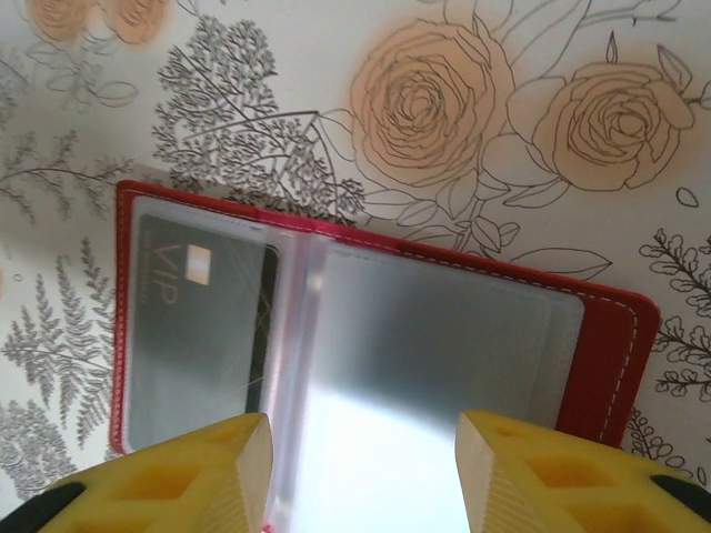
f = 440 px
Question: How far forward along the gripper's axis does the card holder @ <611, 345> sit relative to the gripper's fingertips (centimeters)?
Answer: 0.7 cm

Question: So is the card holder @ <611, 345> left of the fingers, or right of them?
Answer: right

